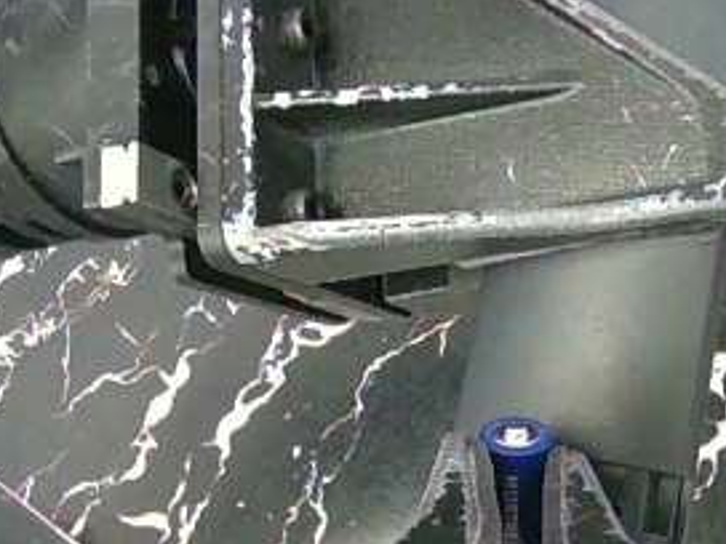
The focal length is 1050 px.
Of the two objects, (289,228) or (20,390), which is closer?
(289,228)

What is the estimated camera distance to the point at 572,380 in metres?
0.15

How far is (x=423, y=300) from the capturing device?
19.4 centimetres

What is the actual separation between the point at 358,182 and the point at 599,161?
1.54 inches

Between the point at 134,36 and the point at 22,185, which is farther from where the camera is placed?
the point at 22,185

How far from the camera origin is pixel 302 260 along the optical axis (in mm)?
163

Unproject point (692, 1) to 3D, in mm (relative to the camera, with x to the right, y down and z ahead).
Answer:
(50, -42, 157)

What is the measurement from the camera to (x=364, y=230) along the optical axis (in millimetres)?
154

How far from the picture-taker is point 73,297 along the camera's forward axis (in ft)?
1.59

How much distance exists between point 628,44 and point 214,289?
0.08 metres

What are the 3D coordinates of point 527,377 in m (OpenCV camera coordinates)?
(0.025, 0.016, 0.158)

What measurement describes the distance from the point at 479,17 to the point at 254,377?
0.963 ft

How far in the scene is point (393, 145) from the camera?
168mm

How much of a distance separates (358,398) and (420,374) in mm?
27

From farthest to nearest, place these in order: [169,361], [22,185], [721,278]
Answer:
[169,361], [22,185], [721,278]

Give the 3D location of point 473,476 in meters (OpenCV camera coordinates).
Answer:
(0.014, 0.026, 0.129)

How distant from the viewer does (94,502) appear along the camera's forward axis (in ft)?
1.46

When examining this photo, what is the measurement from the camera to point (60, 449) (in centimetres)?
46.0

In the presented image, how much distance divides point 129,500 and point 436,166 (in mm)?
316

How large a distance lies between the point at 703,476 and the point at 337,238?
0.844ft

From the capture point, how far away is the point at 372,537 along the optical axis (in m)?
0.40

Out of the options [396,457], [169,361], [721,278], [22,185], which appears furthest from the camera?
[169,361]

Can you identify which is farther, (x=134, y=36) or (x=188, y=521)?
(x=188, y=521)
